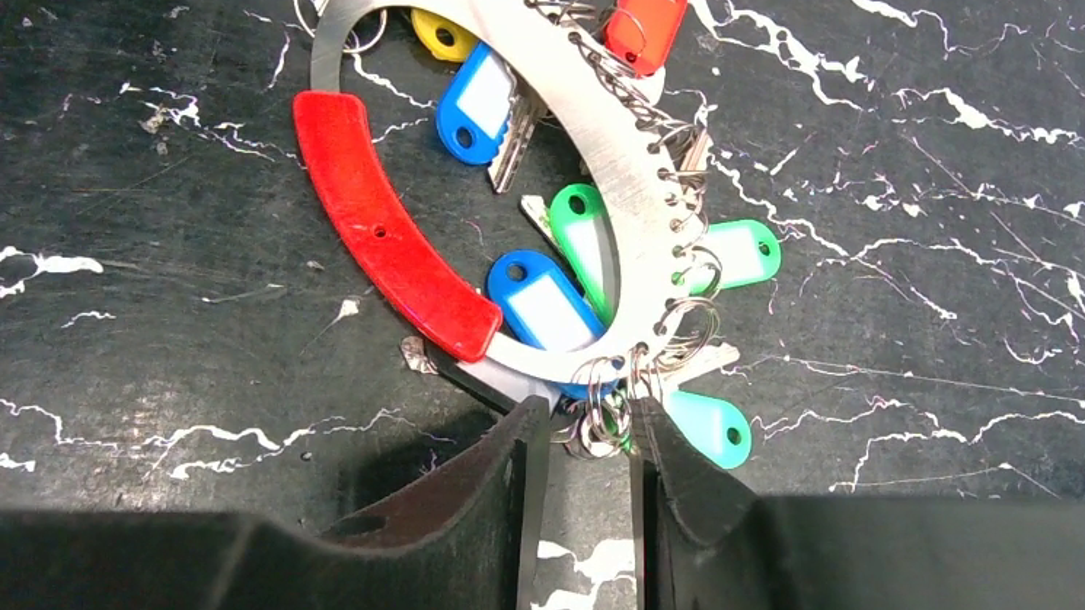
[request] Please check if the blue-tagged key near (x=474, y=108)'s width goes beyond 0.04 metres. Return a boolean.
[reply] false
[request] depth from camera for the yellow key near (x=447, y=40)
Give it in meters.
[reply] 0.183
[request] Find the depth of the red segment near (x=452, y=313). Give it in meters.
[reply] 0.163
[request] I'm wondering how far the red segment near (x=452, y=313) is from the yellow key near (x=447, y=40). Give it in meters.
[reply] 0.083
